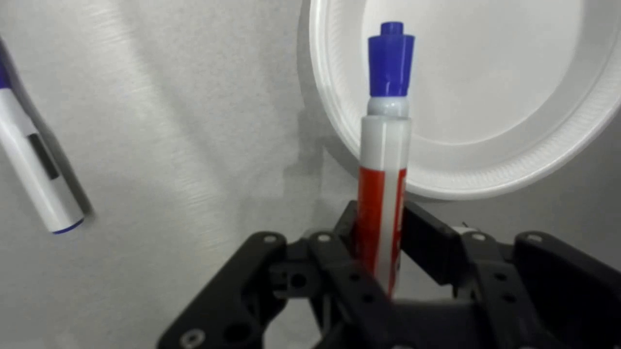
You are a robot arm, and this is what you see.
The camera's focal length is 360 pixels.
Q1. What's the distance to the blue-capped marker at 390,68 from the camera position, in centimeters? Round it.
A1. 13 centimeters

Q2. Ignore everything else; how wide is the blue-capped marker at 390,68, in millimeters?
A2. 18 millimeters

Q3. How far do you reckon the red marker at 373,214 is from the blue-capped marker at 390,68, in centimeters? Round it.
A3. 5 centimeters

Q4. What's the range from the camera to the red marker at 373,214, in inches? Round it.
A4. 5 inches

